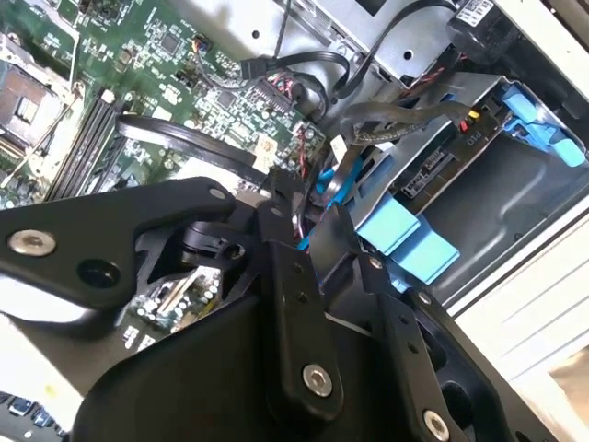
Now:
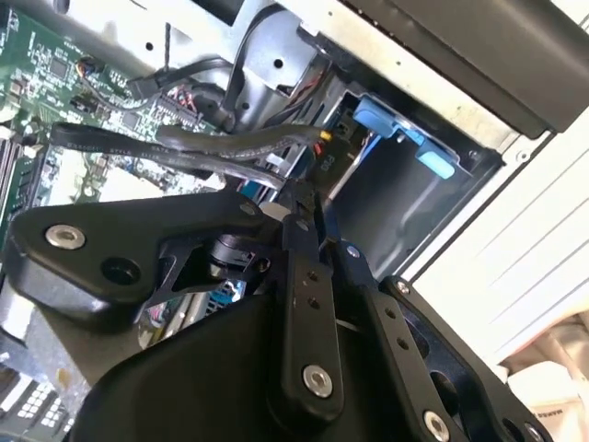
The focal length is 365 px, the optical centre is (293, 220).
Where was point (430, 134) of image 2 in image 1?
[565, 125]
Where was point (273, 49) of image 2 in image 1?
[407, 41]
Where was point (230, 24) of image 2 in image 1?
[373, 14]
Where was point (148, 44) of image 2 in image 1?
[255, 32]
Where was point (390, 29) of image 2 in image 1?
[569, 21]
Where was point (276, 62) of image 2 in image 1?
[406, 54]
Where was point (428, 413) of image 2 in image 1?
on the gripper
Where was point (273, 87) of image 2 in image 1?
[398, 77]
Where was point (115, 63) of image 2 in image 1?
[221, 45]
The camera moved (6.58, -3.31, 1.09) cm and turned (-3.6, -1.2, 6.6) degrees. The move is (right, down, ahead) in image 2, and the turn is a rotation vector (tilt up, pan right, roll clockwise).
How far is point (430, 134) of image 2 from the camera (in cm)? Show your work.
Same point in image 1: (565, 125)
Lens distortion: small
With the camera's turn undone = (565, 125) rotated by (3.6, 1.2, -6.6) degrees = (569, 66)
Disparity in x = 569 - 430 = 139 px
Pixels from centre = 569 - 293 = 276 px
Depth = (focal length · move right - pixels from centre · move ahead) / disparity = (365 · 6.58 - 276 · 1.09) / 139 = (2401.7 - 300.84) / 139 = 2100.86 / 139 = 15.1 cm
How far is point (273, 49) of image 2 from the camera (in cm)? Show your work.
Same point in image 1: (407, 41)
Lens distortion: small
With the camera's turn undone = (407, 41) rotated by (3.6, 1.2, -6.6) degrees = (396, -3)
Disparity in x = 396 - 273 = 123 px
Pixels from centre = 396 - 293 = 103 px
Depth = (focal length · move right - pixels from centre · move ahead) / disparity = (365 · 6.58 - 103 · 1.09) / 123 = (2401.7 - 112.27) / 123 = 2289.43 / 123 = 18.6 cm
